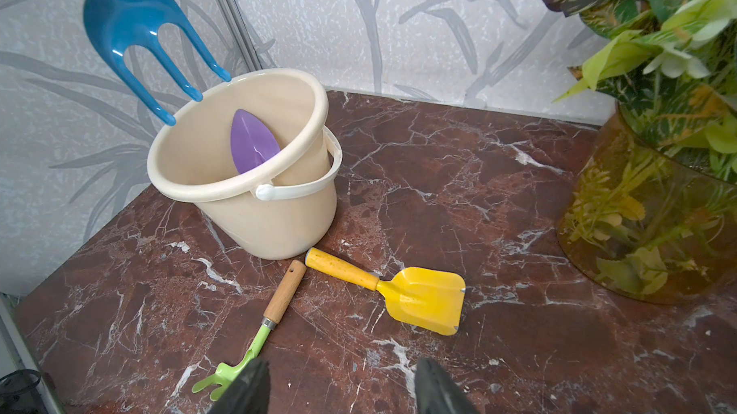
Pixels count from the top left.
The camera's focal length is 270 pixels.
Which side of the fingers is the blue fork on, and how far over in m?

0.170 meters left

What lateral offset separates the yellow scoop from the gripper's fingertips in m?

0.095 meters right

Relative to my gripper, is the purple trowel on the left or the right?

left

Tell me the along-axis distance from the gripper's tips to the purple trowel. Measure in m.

approximately 0.350 meters

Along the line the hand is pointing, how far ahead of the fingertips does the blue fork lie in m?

approximately 0.196 meters

